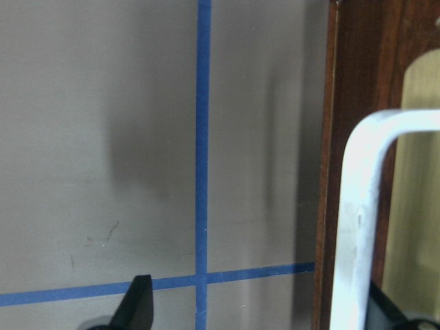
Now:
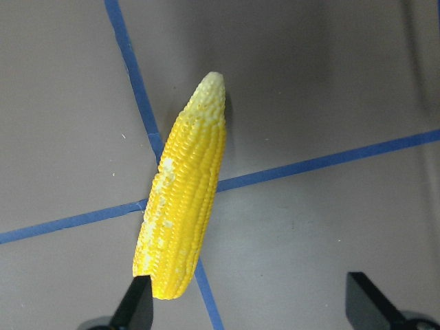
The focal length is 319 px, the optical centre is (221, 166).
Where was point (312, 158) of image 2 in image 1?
[47, 288]
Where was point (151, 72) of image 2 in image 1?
out of view
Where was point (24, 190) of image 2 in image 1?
out of view
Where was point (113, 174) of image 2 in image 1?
out of view
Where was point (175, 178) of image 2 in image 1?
out of view
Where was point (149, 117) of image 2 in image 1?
out of view
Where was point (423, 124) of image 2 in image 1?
[170, 269]
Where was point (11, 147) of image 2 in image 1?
out of view
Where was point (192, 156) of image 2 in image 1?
out of view
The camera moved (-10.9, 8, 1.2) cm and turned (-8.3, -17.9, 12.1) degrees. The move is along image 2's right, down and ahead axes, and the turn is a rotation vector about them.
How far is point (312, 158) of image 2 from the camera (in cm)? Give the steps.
Same point in image 1: (47, 288)
Lens distortion: small
Without the rotation = (47, 288) rotated by (8.3, 17.9, -12.1) degrees = (185, 248)
Parallax in x = 185 − 312 = -127 px
Pixels from centre = 185 − 221 = -36 px
Depth = (focal length × move right − pixels from centre × move ahead) ÷ parallax = (319 × (-10.9) − (-36) × 1.2) ÷ (-127) = (-3477.1 − (-43.2)) ÷ (-127) = -3433.9 ÷ (-127) = 27.0 cm
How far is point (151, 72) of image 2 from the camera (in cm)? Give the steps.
Same point in image 1: out of view, so can't triangulate
Depth by eye ≈ 24.9 cm
